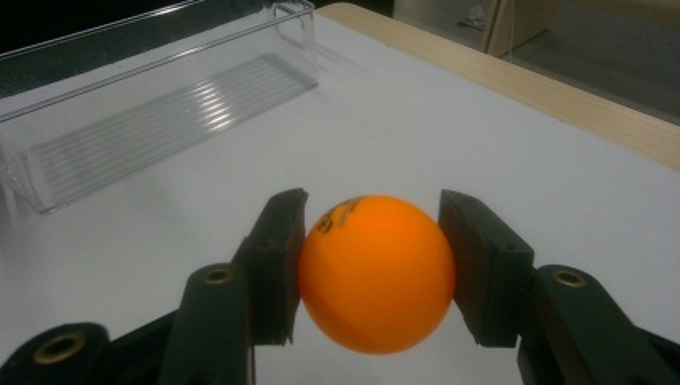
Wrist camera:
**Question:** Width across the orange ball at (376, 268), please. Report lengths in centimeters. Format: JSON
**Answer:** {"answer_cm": 3.5}

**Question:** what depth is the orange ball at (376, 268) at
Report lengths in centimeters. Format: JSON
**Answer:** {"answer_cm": 7.0}

